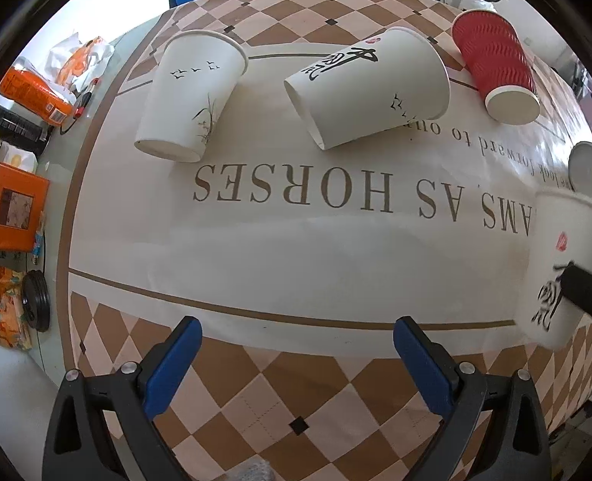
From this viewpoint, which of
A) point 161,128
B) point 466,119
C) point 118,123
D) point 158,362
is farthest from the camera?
point 118,123

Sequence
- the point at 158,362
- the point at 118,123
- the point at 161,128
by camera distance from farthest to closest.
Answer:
the point at 118,123 → the point at 161,128 → the point at 158,362

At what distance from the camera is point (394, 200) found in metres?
0.149

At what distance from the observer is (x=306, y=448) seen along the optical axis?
0.424 ft

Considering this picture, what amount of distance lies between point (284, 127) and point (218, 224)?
0.285 feet

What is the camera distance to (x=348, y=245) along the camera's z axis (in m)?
0.148

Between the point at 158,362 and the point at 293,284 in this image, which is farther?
the point at 293,284

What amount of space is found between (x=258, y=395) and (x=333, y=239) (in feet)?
0.402

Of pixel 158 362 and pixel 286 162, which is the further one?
pixel 286 162

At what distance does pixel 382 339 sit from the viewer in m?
0.138

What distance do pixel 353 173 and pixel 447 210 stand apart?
74 millimetres

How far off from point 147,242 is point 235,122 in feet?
0.393

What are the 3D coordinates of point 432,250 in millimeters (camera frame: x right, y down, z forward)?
(93, 6, 142)

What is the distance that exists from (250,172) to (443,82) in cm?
14.4

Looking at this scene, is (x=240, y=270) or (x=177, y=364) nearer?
(x=177, y=364)

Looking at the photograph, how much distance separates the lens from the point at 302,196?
6.11 inches

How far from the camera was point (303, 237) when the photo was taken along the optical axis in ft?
0.497

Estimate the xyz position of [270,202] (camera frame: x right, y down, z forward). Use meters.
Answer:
(-0.017, -0.025, 0.157)

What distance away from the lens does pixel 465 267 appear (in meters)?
0.137

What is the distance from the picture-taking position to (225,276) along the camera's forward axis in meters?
0.153

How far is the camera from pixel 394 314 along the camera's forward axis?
13.9cm

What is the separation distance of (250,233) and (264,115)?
0.095 metres

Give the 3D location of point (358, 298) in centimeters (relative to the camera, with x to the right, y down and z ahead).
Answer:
(3.9, 3.7, 14.3)
